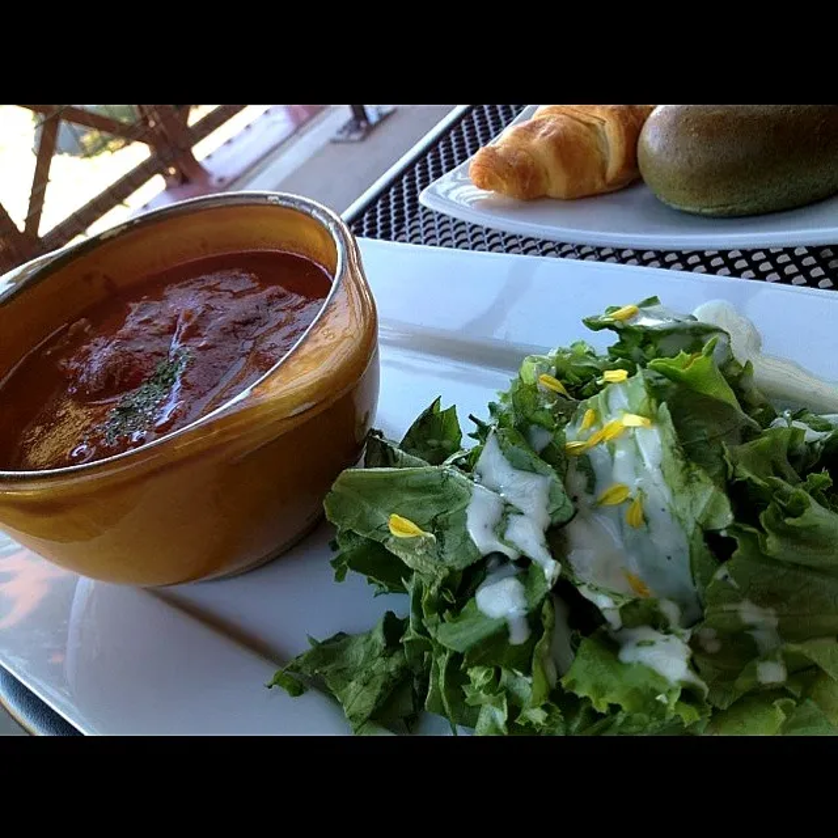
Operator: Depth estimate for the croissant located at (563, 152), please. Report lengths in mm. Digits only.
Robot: 597
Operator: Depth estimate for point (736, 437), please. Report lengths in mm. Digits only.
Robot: 419
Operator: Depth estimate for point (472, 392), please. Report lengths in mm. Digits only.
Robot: 503
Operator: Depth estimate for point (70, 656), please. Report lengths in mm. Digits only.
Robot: 449
